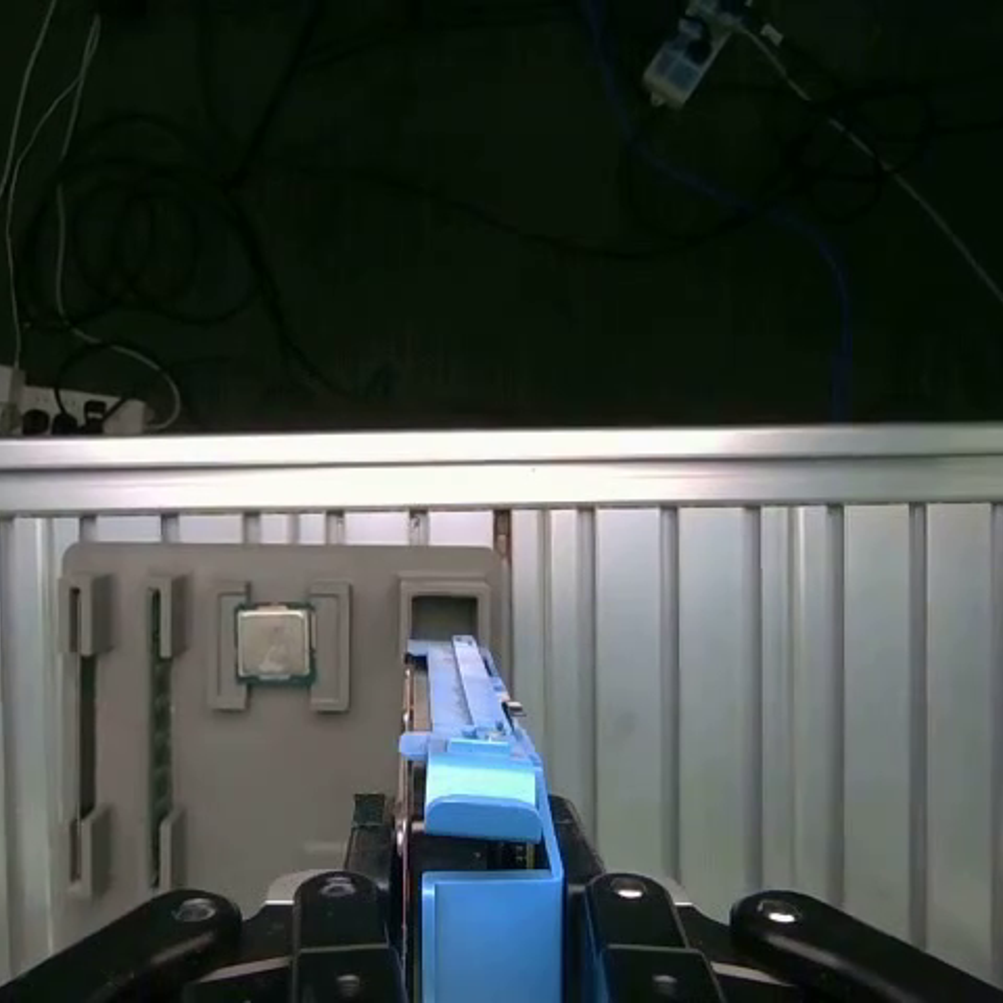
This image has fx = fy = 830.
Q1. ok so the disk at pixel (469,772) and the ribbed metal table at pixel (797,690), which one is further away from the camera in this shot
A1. The ribbed metal table

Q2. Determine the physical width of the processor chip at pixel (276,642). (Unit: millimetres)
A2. 35 mm

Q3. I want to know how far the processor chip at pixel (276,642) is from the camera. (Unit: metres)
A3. 0.376 m

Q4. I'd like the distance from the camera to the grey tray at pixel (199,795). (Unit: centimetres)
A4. 39.0 cm

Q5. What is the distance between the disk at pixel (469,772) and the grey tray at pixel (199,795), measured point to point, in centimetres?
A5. 29.1 cm

